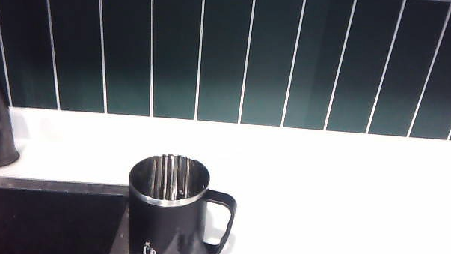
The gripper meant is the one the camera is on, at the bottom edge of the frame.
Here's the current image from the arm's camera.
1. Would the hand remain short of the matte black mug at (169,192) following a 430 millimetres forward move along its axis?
nope
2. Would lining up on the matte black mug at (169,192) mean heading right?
nope
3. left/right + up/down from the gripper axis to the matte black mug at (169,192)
left 59 millimetres, down 210 millimetres
